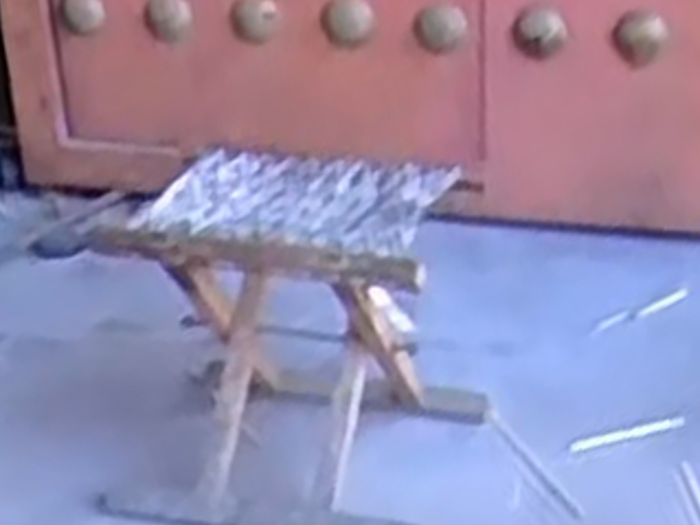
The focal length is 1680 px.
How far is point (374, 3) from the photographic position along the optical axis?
6.719ft

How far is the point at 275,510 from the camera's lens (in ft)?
4.98

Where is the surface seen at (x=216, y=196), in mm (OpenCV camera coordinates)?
(-126, -61, 1578)

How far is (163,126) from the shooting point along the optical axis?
2167 mm

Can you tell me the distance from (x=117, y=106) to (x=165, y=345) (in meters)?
0.48

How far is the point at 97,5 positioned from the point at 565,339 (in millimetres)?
735

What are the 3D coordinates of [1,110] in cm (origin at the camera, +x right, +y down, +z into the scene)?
(-48.4, -21.0, 233.3)

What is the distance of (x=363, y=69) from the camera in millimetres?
2079

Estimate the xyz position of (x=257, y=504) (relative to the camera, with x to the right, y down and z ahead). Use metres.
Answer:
(-0.085, 0.222, 1.534)

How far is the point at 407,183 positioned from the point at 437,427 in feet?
0.82

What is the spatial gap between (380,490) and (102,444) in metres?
0.32

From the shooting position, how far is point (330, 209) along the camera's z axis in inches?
60.91

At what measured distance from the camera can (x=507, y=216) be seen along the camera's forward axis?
6.814 feet

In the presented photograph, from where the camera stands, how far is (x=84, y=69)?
2165 mm

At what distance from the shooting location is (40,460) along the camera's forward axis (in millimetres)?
1693

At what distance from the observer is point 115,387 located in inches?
69.53
